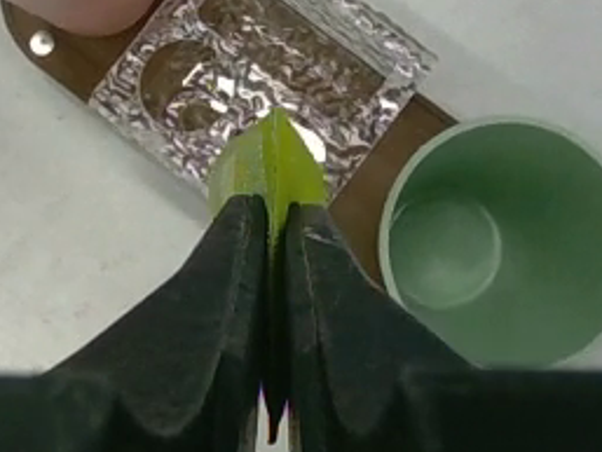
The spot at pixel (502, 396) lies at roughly 3.5 cm from the camera.
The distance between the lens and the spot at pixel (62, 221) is 45.9 cm.
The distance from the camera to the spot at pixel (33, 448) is 3.5 cm.
